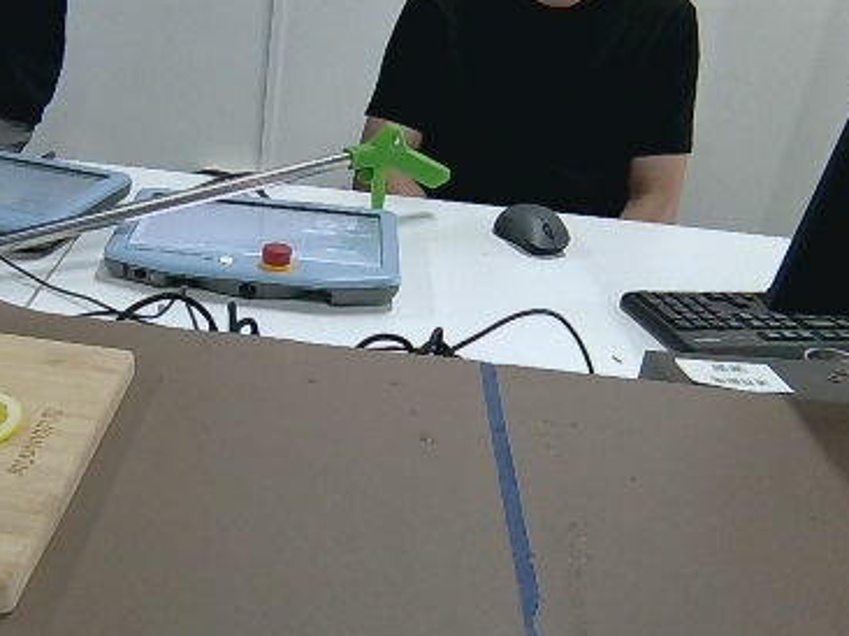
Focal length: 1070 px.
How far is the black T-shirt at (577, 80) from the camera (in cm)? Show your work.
True size ≈ 46.4 cm
Endpoints: (384, 60), (693, 92)
Size in the image = √((693 - 384)² + (92 - 60)²) = 311 px
Distance = focal length × true size / size in the image = 1070 × 46.4 / 311 = 159.6 cm
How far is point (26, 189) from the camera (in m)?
1.19
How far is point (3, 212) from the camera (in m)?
1.12
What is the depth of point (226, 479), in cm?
58.9
